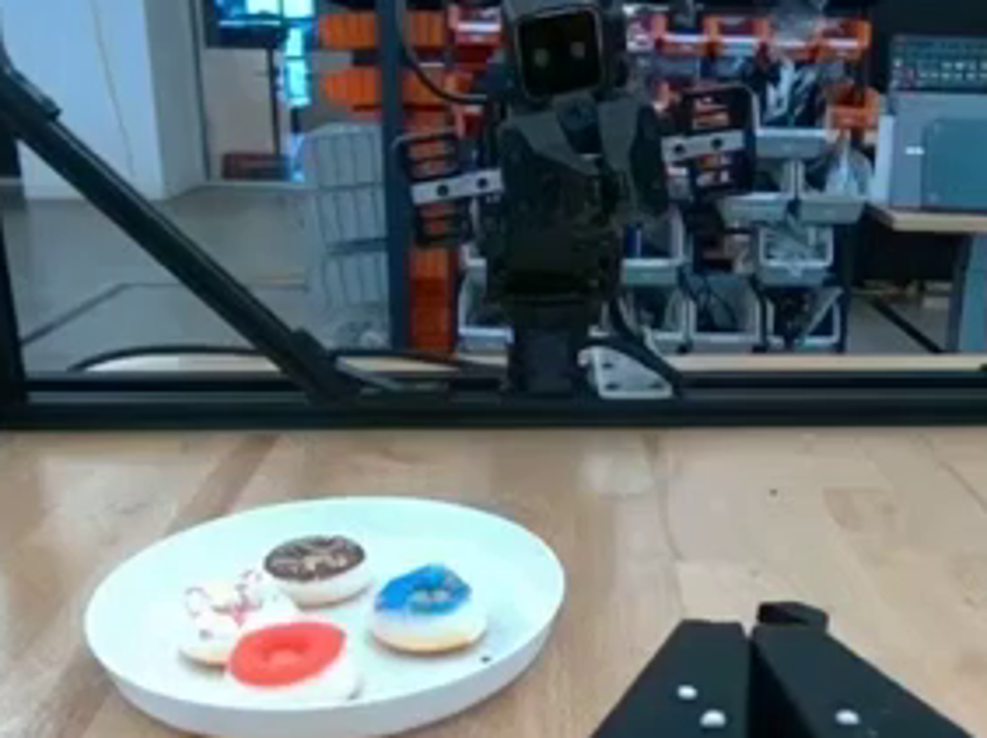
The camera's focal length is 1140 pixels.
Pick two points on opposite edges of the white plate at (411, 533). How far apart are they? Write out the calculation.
True size ≈ 18.3 cm
Opposite edges: (85, 620), (551, 620)
Apparent size = 551 − 85 = 466 px
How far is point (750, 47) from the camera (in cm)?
241.5
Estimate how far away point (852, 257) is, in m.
2.426
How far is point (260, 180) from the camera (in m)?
4.605
